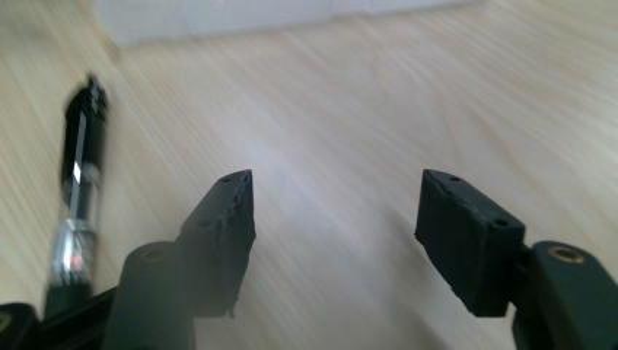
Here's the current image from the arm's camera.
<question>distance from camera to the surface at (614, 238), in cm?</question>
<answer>11.6</answer>
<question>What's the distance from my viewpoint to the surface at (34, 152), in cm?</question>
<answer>13.5</answer>
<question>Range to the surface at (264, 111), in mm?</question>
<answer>144</answer>
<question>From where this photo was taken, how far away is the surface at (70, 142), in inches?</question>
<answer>5.0</answer>
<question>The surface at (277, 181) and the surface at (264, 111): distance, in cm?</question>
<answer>3.6</answer>
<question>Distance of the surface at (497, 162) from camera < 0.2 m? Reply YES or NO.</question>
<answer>YES</answer>
